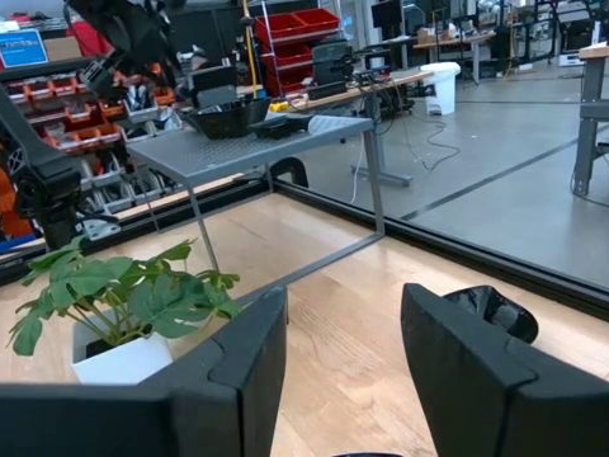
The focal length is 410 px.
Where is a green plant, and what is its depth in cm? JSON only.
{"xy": [163, 298], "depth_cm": 30.0}
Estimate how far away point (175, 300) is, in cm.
30.3
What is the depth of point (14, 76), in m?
1.763
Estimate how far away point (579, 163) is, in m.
2.423
